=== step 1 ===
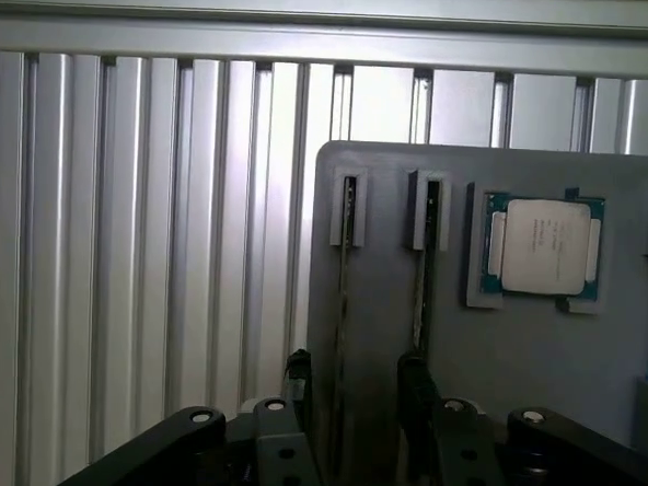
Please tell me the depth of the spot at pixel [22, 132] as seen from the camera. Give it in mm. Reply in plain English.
The spot at pixel [22, 132] lies at roughly 219 mm from the camera.
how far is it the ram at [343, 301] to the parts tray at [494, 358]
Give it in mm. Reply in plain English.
The parts tray at [494, 358] lies at a distance from the ram at [343, 301] of about 79 mm.
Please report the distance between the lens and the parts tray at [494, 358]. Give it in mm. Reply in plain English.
Judging by eye, the parts tray at [494, 358] is 209 mm from the camera.
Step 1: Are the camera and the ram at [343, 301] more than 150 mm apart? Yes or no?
yes
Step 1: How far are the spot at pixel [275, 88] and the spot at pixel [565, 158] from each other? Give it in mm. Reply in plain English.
The real-world distance between the spot at pixel [275, 88] and the spot at pixel [565, 158] is approximately 145 mm.
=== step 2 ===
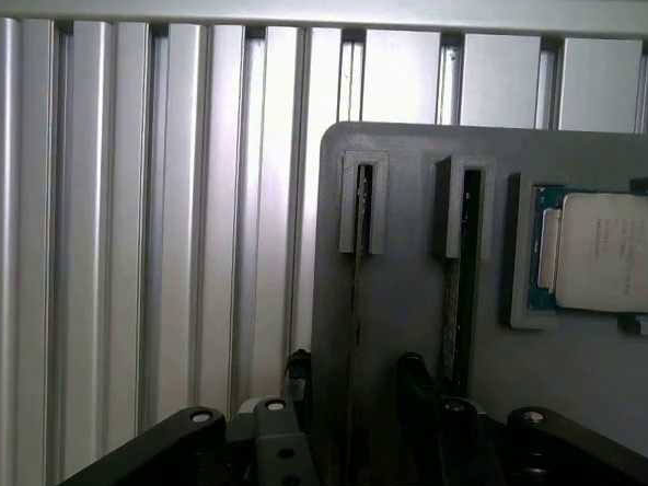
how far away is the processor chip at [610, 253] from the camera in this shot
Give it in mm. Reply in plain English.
Measured from the camera, the processor chip at [610, 253] is 153 mm away.
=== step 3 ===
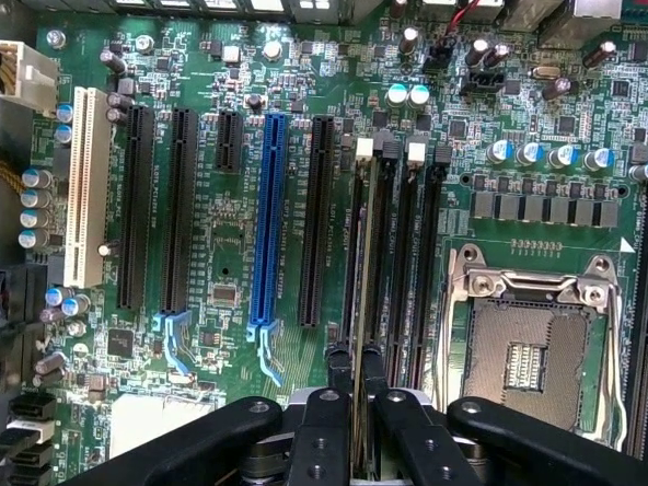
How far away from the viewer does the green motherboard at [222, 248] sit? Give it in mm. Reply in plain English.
The camera is separated from the green motherboard at [222, 248] by 194 mm.
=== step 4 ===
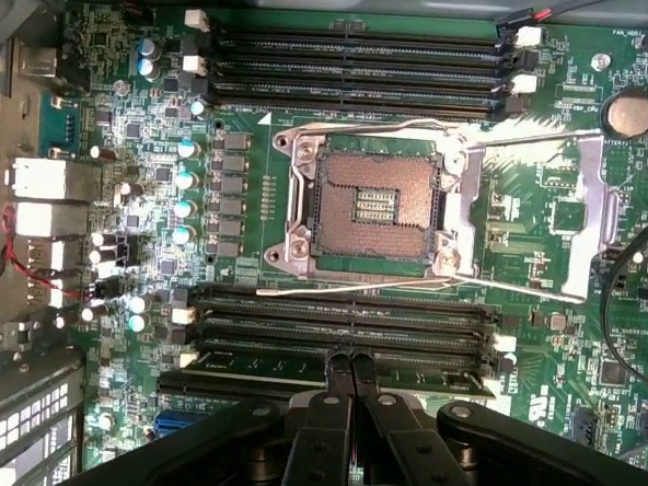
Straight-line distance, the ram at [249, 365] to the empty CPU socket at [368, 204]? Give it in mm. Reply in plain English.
The real-world distance between the ram at [249, 365] and the empty CPU socket at [368, 204] is approximately 93 mm.
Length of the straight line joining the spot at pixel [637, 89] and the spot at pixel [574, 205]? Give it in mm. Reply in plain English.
Taking depth into account, the spot at pixel [637, 89] and the spot at pixel [574, 205] are 58 mm apart.
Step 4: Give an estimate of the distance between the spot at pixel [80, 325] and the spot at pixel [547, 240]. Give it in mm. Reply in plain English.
The distance of the spot at pixel [80, 325] from the spot at pixel [547, 240] is about 236 mm.
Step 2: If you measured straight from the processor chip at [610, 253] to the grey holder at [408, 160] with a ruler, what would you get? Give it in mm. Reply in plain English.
The actual distance between the processor chip at [610, 253] and the grey holder at [408, 160] is close to 79 mm.
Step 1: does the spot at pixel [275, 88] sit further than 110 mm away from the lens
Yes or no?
yes
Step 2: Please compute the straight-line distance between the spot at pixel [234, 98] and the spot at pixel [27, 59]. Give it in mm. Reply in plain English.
The estimated distance from the spot at pixel [27, 59] to the spot at pixel [234, 98] is 89 mm.
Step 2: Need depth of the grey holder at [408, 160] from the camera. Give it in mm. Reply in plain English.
Along the camera's viewing axis, the grey holder at [408, 160] is 166 mm out.
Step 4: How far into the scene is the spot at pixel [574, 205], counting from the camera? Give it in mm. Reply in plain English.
The spot at pixel [574, 205] appears at a camera distance of 203 mm.
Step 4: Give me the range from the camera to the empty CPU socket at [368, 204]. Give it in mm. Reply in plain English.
The camera depth at the empty CPU socket at [368, 204] is 207 mm.
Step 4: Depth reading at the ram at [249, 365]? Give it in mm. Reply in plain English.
The z-distance from the camera to the ram at [249, 365] is 193 mm.
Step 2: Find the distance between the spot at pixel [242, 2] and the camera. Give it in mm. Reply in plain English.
The camera depth at the spot at pixel [242, 2] is 173 mm.
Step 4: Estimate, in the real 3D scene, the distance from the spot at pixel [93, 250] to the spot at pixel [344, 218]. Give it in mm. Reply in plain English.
Measured point to point, the spot at pixel [93, 250] and the spot at pixel [344, 218] are 121 mm apart.
